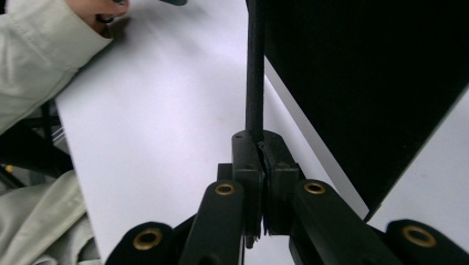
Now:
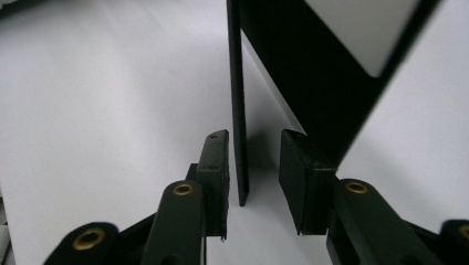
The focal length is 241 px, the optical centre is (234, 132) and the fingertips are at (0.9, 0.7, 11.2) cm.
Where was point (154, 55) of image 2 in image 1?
[202, 100]
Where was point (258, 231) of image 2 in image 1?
out of view
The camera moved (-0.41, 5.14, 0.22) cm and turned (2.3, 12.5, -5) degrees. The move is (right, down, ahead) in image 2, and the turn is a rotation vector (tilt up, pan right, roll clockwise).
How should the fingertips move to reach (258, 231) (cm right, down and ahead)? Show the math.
In image 1: out of view, so can't triangulate
Estimated depth ≈ 16.2 cm
Right of the camera = (x - centre x) · depth / focal length = (258 - 234) · 16.2 / 241 = 1.6 cm
Down from the camera = (y - centre y) · depth / focal length = (231 - 132) · 16.2 / 241 = 6.7 cm
From the fingertips = (right, down, depth) - fingertips = (1.6, 6.7, 16.2) - (0.9, 0.7, 11.2) = (0.7, 6.0, 5.0) cm
Would closing now pinch that exact spot? no
